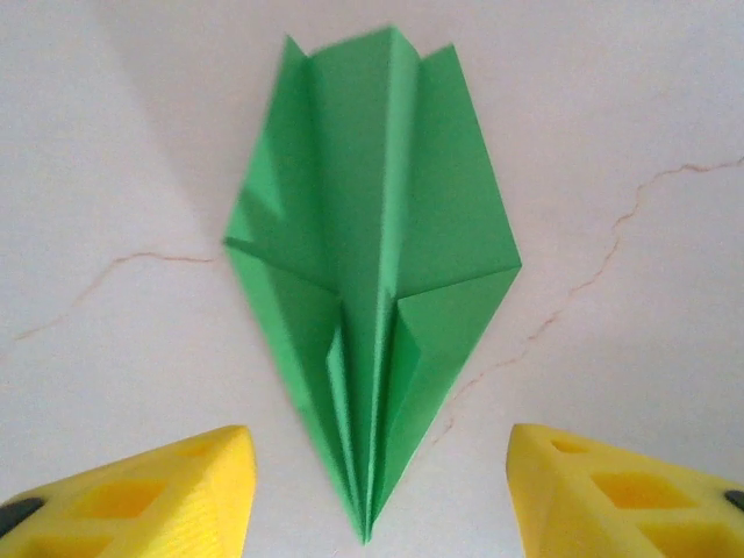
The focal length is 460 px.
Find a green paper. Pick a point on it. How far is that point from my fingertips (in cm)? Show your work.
Where the fingertips would meet: pixel (380, 448), depth: about 9.4 cm
Green paper: pixel (373, 252), depth: about 16.7 cm
Ahead = object depth - fingertip depth = 16.7 - 9.4 = 7.3 cm
Right of the fingertips: about -0.1 cm
Down from the fingertips: about -4.4 cm
Distance = sqrt(ahead^2 + right^2 + down^2) = sqrt(7.3^2 + (-0.1)^2 + (-4.4)^2) = 8.5 cm
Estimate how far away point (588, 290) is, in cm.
20.4
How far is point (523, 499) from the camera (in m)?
0.085
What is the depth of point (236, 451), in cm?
8.3
